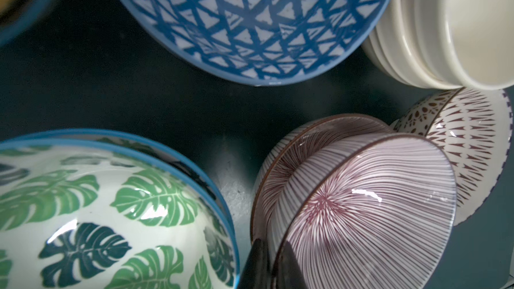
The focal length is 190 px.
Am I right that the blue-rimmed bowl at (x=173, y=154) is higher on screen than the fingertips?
yes
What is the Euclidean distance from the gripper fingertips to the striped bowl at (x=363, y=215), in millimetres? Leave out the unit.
80
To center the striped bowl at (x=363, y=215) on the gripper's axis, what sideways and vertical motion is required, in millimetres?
right 66; down 21
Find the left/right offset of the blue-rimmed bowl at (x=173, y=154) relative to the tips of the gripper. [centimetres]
left 4.4
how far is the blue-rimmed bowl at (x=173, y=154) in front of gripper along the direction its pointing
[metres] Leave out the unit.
0.011
